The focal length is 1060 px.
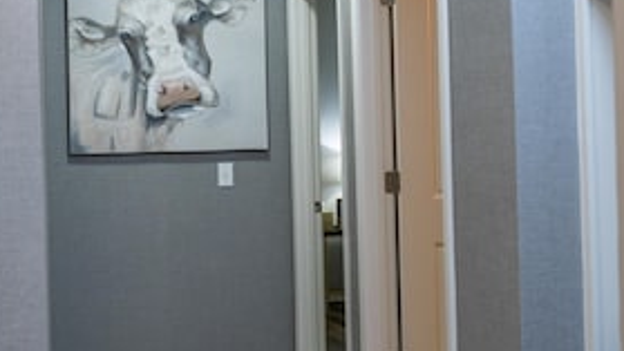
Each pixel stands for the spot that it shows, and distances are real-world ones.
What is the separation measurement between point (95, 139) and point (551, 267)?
2997 mm

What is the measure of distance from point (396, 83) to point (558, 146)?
1.49 m

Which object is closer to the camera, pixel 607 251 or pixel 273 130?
pixel 607 251

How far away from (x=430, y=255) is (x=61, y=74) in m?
2.12

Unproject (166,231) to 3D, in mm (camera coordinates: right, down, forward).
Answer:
(-736, 282, 5323)

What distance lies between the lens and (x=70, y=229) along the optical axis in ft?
16.9

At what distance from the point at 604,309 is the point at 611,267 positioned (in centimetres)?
11

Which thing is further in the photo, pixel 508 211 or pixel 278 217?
pixel 278 217

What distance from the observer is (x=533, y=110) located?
2.78 m

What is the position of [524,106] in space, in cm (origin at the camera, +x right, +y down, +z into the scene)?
(53, -17, 278)

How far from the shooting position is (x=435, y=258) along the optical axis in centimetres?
425

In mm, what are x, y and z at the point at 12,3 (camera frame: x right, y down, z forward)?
(-742, -428, 2592)

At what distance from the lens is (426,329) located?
4.23 meters

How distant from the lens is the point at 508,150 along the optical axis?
2.84 meters

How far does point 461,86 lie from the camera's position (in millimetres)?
3157

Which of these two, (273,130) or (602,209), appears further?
(273,130)

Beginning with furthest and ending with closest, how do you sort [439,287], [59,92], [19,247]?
[59,92], [439,287], [19,247]

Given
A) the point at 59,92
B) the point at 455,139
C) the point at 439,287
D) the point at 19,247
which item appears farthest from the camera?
the point at 59,92

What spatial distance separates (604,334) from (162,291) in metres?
2.98

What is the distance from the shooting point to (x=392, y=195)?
422cm

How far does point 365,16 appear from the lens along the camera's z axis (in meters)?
4.20

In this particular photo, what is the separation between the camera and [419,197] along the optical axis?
4.22m

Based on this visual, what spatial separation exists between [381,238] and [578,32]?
1.61m
